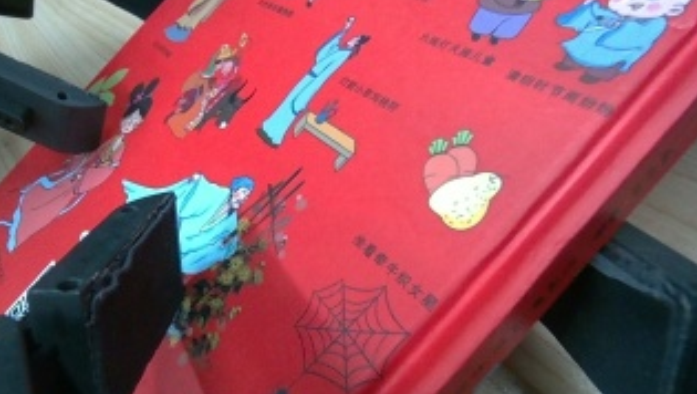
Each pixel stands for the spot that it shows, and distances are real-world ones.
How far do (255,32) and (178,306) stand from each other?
79 mm

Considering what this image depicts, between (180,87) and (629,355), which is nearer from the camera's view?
(629,355)

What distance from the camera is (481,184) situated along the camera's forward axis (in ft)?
0.25

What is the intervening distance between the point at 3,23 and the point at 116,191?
0.912 ft

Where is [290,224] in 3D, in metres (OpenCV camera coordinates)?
(-0.011, 0.005, 0.088)

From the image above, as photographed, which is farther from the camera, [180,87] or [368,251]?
[180,87]

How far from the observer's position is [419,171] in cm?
8.1

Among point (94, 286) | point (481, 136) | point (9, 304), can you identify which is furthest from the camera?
point (9, 304)

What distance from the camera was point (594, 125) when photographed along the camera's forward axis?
0.235ft

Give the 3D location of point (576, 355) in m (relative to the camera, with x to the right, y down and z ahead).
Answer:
(0.037, 0.026, 0.080)

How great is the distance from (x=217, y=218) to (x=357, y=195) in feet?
0.10

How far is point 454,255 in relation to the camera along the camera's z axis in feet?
0.23

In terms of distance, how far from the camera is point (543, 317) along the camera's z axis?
0.09m

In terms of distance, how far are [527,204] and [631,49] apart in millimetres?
29

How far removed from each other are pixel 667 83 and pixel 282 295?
0.07m

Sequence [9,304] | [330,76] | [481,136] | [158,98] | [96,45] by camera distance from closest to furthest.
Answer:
1. [481,136]
2. [330,76]
3. [9,304]
4. [158,98]
5. [96,45]

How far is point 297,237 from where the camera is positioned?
86 millimetres

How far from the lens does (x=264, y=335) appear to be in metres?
0.08

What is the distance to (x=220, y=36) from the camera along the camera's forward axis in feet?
0.46

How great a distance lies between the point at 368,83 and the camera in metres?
0.10

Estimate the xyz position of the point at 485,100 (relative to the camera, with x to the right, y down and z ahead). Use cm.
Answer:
(2.3, -1.6, 8.3)

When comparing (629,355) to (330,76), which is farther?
(330,76)

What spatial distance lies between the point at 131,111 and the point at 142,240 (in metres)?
0.09
